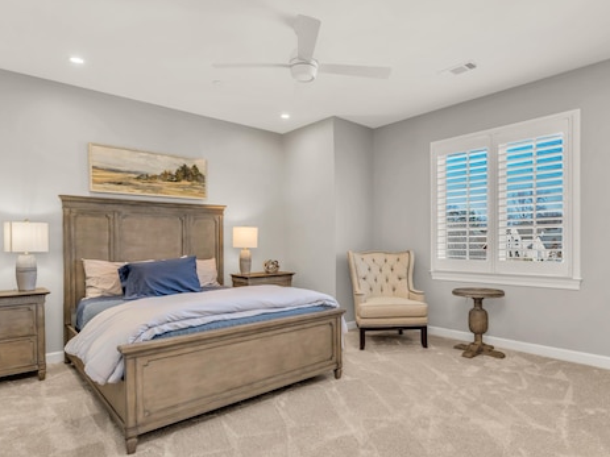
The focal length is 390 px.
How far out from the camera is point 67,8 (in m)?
2.87

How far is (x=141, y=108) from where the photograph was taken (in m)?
4.74

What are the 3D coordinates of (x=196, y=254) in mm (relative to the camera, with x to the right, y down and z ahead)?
(-1366, 338, 5070)

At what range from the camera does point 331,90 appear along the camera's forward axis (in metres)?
4.30

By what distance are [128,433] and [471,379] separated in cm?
266

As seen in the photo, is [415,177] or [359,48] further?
[415,177]

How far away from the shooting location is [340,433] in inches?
96.6

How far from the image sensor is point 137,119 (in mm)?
4708

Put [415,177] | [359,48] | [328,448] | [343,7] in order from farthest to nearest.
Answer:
1. [415,177]
2. [359,48]
3. [343,7]
4. [328,448]

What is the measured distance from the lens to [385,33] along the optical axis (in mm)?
3114

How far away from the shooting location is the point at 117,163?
4.54 metres

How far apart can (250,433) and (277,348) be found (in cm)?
69

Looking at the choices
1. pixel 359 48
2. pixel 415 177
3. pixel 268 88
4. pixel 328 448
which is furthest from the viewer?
pixel 415 177

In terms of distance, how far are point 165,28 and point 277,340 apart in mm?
2572

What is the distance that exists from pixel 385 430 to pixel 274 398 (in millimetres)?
935

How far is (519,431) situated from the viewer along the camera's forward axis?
2406 mm

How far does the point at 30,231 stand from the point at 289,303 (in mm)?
2423

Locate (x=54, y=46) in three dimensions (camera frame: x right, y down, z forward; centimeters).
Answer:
(-208, -152, 341)

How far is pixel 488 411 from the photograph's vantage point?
269cm

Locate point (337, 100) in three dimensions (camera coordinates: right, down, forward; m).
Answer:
(0.40, -1.51, 4.62)

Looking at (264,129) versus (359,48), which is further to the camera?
(264,129)

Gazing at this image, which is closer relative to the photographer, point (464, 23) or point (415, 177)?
point (464, 23)

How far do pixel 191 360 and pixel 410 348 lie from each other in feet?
8.64
